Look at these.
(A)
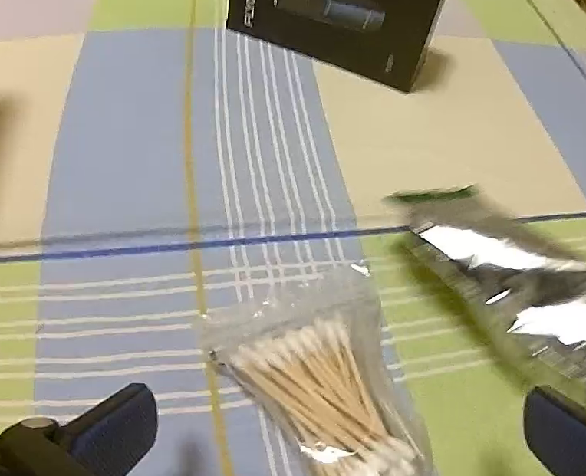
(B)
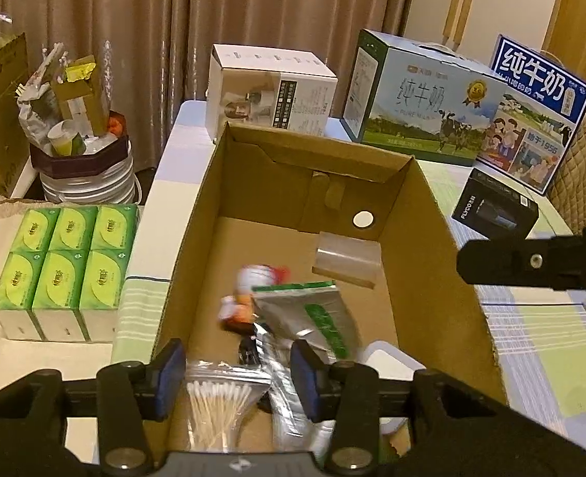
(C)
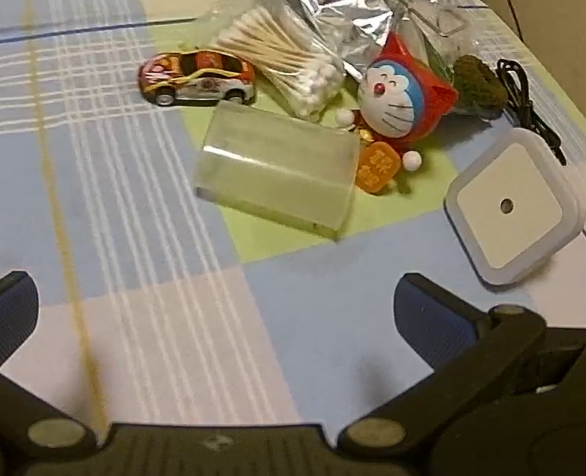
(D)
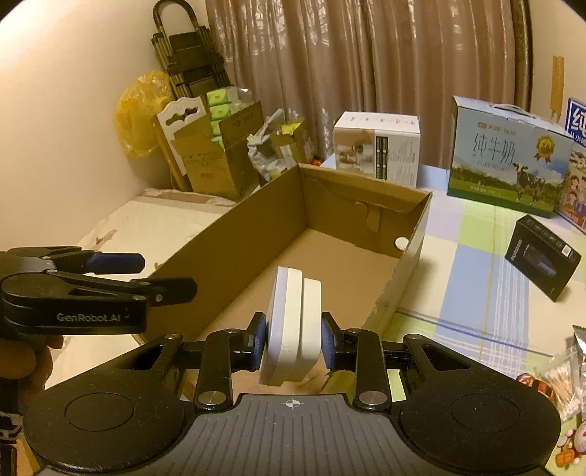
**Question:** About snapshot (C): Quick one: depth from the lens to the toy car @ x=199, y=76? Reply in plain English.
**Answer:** From where the picture was taken, the toy car @ x=199, y=76 is about 0.27 m away.

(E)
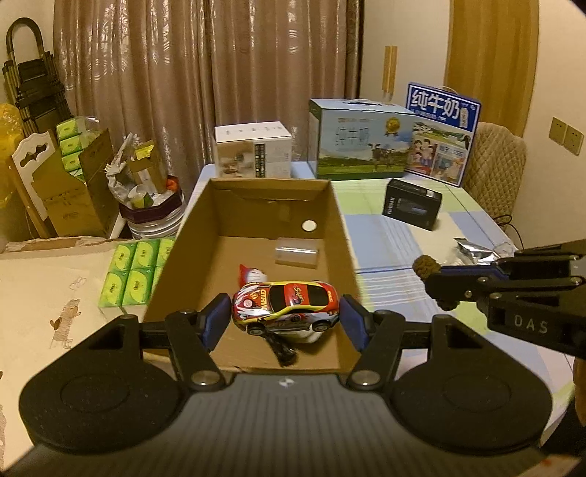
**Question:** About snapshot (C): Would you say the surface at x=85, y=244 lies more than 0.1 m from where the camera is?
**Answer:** Yes

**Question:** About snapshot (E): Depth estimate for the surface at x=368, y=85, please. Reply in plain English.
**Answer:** The surface at x=368, y=85 is at a depth of 1.25 m.

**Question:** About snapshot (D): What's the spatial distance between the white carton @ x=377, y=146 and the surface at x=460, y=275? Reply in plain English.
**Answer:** The estimated distance from the surface at x=460, y=275 to the white carton @ x=377, y=146 is 0.30 m.

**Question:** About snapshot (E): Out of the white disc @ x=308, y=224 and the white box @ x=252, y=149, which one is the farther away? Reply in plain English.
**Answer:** Between the white disc @ x=308, y=224 and the white box @ x=252, y=149, the one lying at greater depth is the white box.

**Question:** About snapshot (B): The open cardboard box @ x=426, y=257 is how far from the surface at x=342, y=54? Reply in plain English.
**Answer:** The surface at x=342, y=54 and the open cardboard box @ x=426, y=257 are 1.30 m apart.

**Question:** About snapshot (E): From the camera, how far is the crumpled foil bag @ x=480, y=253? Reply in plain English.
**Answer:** The range from the camera to the crumpled foil bag @ x=480, y=253 is 0.44 m.

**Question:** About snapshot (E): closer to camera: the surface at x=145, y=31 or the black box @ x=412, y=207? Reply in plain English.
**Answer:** Weighing the surface at x=145, y=31 against the black box @ x=412, y=207 for camera distance, the nearer is the black box @ x=412, y=207.

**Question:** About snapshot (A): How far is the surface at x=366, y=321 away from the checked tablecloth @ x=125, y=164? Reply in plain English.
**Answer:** The real-world distance between the surface at x=366, y=321 and the checked tablecloth @ x=125, y=164 is approximately 0.14 m.

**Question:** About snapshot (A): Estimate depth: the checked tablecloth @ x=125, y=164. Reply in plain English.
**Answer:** Relative to the camera, the checked tablecloth @ x=125, y=164 sits at a depth of 0.27 m.

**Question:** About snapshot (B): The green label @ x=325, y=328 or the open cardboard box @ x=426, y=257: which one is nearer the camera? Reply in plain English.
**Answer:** Of the green label @ x=325, y=328 and the open cardboard box @ x=426, y=257, the shallower in depth is the green label.

